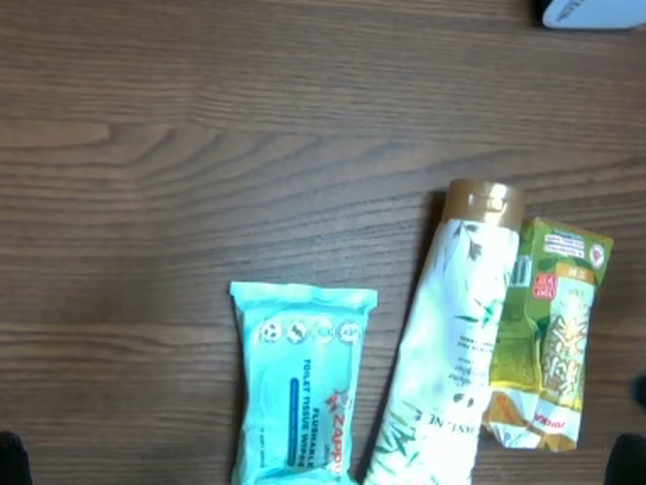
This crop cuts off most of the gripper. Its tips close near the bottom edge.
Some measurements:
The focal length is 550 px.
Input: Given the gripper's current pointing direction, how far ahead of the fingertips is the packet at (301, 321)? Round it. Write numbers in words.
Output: twenty centimetres
